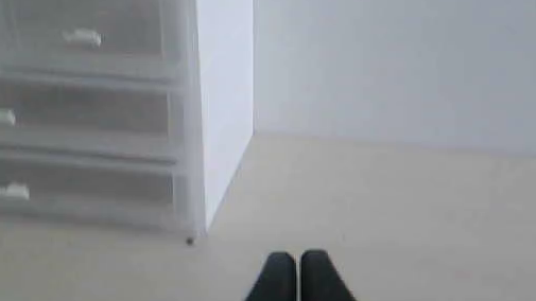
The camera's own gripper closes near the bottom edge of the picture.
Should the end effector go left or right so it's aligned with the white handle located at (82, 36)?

left

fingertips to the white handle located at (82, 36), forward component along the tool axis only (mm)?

334 millimetres

